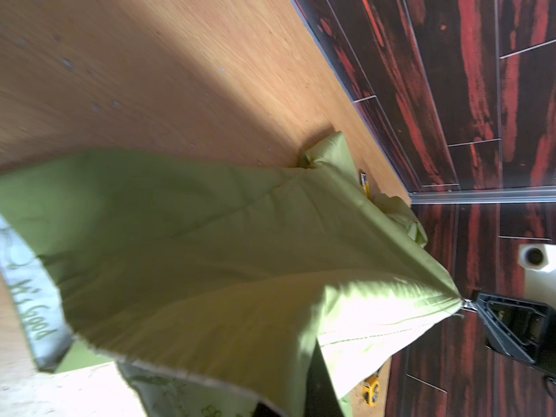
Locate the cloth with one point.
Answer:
(204, 253)

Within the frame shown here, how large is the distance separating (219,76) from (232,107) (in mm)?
37

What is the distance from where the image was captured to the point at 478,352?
2.020 ft

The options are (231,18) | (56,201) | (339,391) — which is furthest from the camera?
(231,18)

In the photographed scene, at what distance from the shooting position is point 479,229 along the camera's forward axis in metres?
0.726

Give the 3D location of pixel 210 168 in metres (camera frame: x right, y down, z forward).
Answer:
(-0.077, -0.043, 0.279)

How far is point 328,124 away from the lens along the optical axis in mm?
481

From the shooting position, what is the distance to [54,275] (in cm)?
19.6

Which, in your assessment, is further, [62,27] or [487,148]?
[487,148]

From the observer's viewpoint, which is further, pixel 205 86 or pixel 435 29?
pixel 435 29

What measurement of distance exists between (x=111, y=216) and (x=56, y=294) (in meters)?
0.069

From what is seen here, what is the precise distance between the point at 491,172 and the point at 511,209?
15.3cm

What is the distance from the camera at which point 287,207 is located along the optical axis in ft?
1.010

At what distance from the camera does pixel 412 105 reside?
53.5 centimetres

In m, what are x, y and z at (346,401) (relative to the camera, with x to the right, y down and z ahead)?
(0.152, 0.398, 0.497)

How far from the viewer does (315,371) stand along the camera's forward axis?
2.87 inches

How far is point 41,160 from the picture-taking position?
0.653ft

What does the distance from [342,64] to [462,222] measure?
2.160 ft
